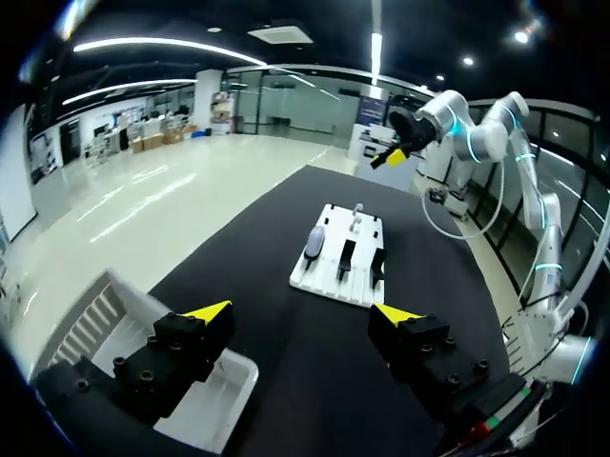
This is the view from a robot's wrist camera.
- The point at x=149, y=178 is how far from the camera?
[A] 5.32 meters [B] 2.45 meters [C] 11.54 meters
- B
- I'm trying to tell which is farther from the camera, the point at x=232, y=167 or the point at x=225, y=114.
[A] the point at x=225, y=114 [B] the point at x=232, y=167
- A
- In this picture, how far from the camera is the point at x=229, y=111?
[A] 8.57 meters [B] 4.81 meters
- B
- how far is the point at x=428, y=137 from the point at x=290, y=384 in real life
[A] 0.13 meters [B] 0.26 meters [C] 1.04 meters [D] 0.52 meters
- D
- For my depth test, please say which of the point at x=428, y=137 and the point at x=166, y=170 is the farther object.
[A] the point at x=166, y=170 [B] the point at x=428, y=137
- A
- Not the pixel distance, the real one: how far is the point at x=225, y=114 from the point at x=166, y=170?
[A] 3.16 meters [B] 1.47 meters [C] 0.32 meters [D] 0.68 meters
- A
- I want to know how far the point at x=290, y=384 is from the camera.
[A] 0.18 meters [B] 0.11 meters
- A
